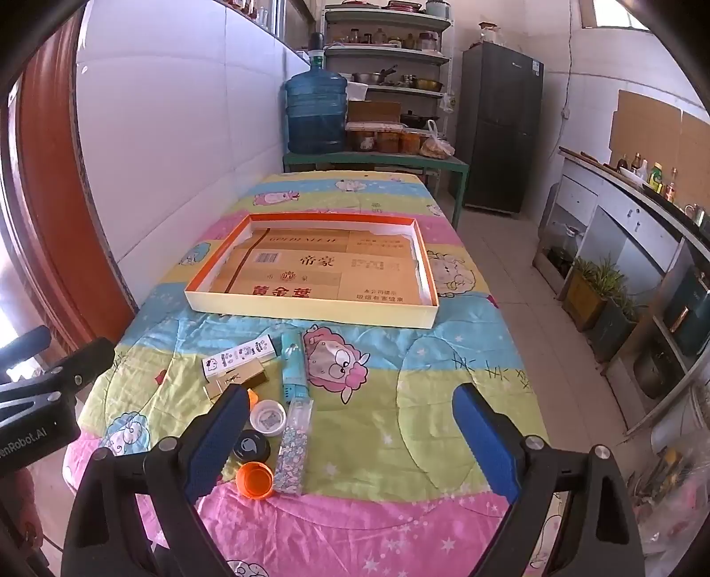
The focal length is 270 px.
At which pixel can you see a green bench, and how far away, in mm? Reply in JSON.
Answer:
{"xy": [377, 160], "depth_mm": 1033}

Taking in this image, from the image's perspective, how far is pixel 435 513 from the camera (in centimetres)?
15.5

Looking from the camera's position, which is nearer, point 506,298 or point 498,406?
point 498,406

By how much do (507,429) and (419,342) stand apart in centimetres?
21.1

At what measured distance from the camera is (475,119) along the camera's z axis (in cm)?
151.3

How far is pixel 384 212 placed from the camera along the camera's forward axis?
54.4 centimetres

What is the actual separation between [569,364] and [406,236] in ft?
3.232

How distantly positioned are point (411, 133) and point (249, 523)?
1331 millimetres

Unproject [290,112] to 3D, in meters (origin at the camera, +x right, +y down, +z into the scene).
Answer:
(-0.265, -0.850, 0.929)

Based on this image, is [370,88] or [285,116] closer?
[285,116]

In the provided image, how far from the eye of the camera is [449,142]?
1930 mm

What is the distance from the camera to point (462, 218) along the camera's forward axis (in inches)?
73.19

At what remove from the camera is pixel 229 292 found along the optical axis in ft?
1.108

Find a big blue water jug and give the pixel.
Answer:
(315, 113)

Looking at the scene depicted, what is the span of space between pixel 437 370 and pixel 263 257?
28.9 centimetres

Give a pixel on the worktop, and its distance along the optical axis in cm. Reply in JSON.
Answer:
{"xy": [399, 399], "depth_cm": 23.4}

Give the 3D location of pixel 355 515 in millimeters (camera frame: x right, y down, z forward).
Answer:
(3, 149, 157)

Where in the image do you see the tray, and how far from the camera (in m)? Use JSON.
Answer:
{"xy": [310, 310], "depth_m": 0.292}

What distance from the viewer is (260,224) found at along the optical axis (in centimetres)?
46.5

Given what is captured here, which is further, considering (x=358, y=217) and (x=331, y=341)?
(x=358, y=217)

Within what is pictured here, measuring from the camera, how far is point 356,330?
0.967 ft
